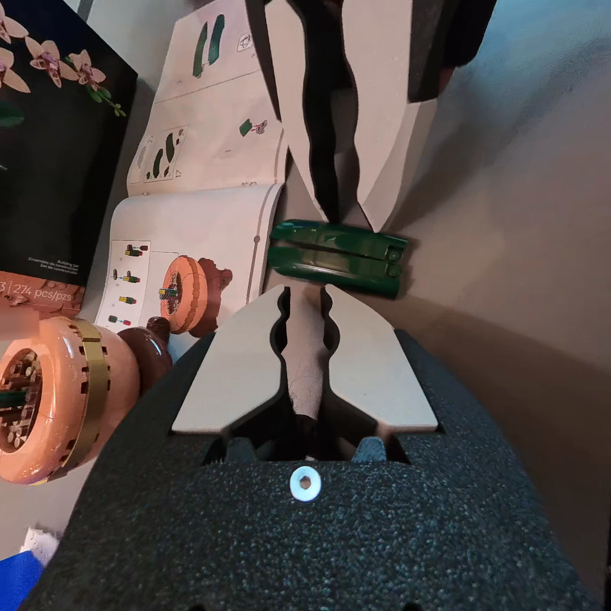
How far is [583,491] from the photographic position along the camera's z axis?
0.305 ft

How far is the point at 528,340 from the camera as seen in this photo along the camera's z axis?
106mm

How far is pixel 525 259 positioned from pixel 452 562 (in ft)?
0.389

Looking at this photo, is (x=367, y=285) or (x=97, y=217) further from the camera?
(x=97, y=217)

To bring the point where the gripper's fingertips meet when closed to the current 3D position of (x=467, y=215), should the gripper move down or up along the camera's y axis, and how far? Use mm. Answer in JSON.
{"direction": "up", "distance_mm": 34}

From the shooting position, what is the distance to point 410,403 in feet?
0.225

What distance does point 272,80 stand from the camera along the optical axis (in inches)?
4.75

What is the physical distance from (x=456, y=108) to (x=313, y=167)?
84mm

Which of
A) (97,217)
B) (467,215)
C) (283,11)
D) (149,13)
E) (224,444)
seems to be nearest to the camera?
(224,444)

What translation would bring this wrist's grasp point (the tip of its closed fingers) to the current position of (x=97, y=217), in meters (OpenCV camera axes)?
(-0.208, -0.079, 0.112)

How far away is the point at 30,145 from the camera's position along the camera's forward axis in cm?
20.9

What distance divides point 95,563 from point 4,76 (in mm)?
326

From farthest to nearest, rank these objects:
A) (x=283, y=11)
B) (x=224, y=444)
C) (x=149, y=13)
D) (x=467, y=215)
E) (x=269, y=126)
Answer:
1. (x=149, y=13)
2. (x=269, y=126)
3. (x=467, y=215)
4. (x=283, y=11)
5. (x=224, y=444)

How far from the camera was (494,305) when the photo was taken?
0.113 m

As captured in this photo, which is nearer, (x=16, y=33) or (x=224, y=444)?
(x=224, y=444)

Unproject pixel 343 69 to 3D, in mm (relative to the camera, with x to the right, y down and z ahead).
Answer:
(18, -113, 123)

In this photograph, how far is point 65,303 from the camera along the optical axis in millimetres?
239

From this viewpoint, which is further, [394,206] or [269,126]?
[269,126]

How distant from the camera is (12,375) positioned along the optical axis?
0.444 feet

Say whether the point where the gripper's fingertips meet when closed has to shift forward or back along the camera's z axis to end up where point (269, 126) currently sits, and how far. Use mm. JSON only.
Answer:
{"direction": "forward", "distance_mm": 42}

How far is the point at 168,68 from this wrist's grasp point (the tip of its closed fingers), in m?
0.292

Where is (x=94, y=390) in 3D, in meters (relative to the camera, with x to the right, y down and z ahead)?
(-0.100, 0.040, 0.121)

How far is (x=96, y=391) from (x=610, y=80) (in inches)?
10.56

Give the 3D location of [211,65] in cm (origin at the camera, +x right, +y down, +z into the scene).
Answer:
(-8.4, -21.5, 23.0)

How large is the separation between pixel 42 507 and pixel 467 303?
36.5cm

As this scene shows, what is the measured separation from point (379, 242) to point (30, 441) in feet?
0.607

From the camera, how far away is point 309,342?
14.7 centimetres
